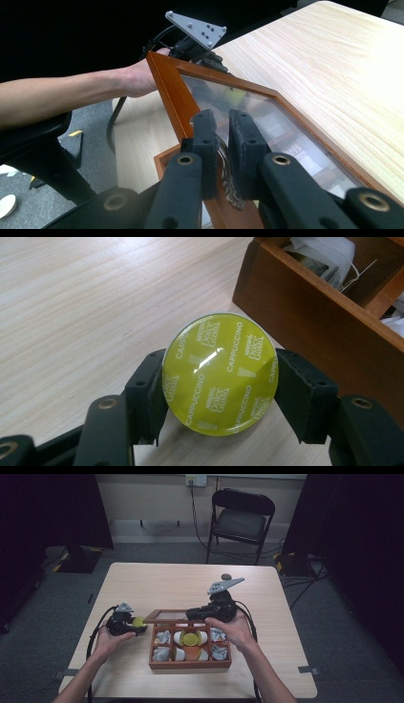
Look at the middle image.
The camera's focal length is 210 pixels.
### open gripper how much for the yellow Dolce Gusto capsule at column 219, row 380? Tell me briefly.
Around 4.6 cm across.

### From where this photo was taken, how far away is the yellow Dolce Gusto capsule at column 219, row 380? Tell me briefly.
7.8 cm.

